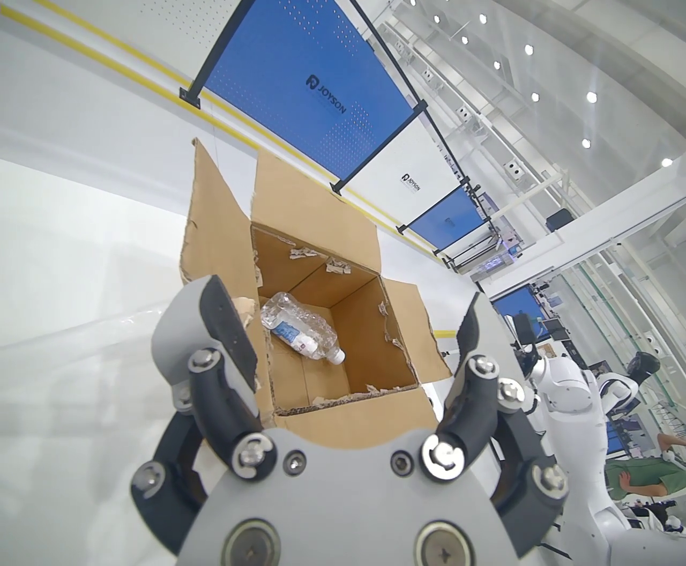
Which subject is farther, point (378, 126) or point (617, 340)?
point (617, 340)

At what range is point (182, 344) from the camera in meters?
0.081

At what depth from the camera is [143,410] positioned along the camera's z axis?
278mm

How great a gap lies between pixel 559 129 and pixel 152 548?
297.19 inches

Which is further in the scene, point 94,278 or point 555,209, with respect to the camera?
point 555,209

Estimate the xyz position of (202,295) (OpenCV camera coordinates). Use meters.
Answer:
(-0.053, 0.004, 0.091)

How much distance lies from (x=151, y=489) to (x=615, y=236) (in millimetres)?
6376

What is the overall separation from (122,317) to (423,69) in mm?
7057

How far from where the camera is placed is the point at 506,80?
536.1cm

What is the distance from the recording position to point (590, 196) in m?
4.881

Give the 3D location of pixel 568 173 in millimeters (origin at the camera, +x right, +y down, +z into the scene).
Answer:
(4678, -2338, 5152)

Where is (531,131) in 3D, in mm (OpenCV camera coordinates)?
(4102, -3415, 5465)

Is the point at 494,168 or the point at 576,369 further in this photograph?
the point at 494,168

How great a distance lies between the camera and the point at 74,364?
0.829 ft

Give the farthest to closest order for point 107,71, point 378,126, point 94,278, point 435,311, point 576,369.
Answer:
point 435,311 → point 378,126 → point 107,71 → point 576,369 → point 94,278

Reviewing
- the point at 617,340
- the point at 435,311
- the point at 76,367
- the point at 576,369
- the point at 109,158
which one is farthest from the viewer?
the point at 617,340

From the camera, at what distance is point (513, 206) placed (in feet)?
18.405

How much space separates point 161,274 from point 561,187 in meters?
7.272

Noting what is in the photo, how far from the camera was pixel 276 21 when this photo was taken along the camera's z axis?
1.441 m

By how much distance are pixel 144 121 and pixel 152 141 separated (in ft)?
0.477

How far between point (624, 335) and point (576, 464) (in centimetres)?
733.6

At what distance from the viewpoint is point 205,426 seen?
0.067m

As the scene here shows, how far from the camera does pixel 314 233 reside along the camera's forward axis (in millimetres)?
408
